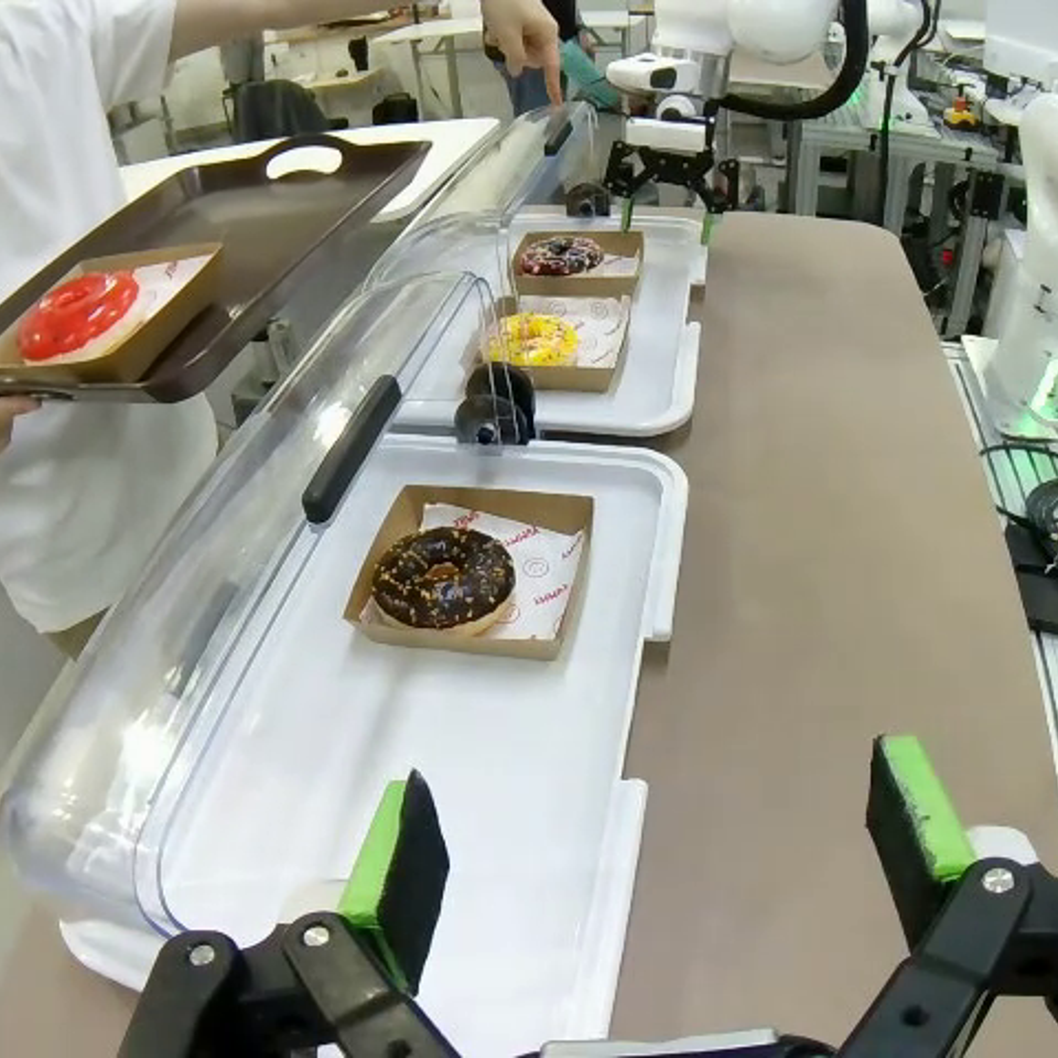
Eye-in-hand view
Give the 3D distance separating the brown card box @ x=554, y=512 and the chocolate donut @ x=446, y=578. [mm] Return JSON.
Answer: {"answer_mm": 95}
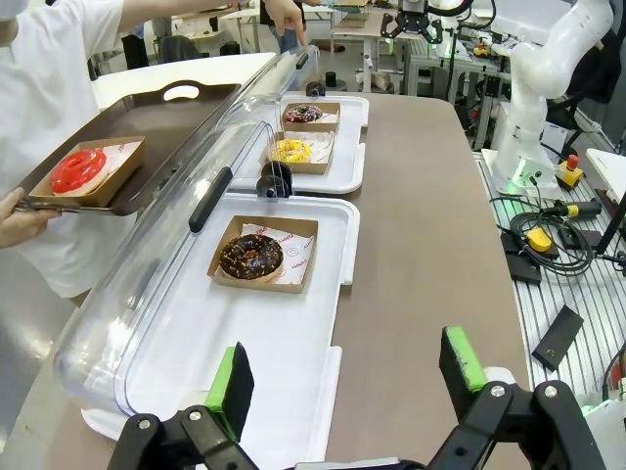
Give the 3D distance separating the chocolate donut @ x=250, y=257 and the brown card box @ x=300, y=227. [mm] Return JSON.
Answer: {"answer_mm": 97}
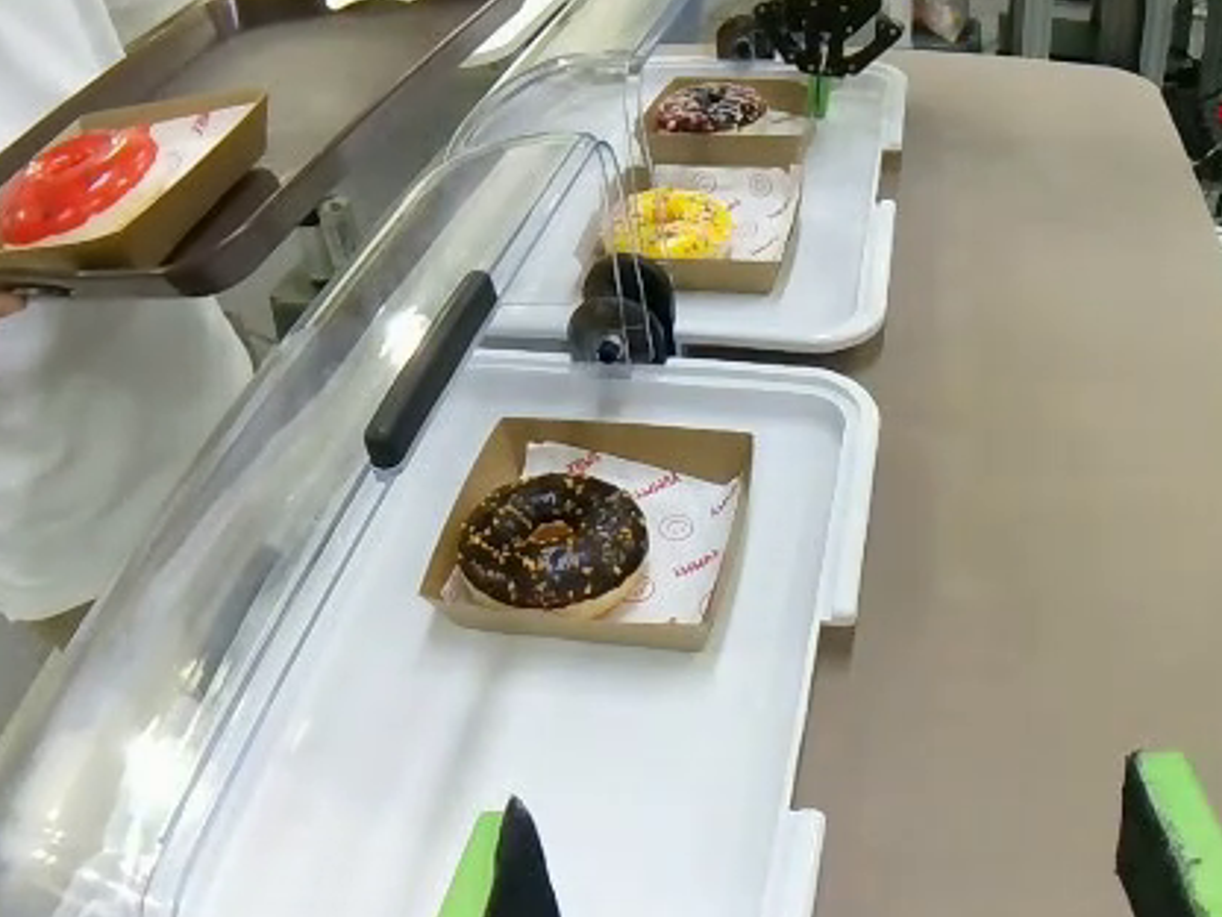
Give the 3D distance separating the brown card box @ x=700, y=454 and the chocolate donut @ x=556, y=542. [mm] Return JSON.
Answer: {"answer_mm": 95}
